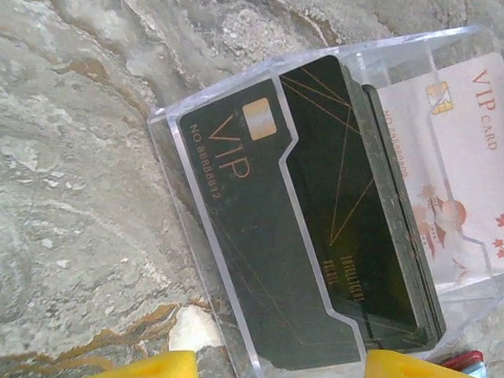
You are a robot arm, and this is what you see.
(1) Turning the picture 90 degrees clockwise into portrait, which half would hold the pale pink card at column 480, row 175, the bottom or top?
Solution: bottom
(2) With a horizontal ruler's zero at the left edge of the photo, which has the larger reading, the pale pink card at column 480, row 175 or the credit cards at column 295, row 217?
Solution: the pale pink card
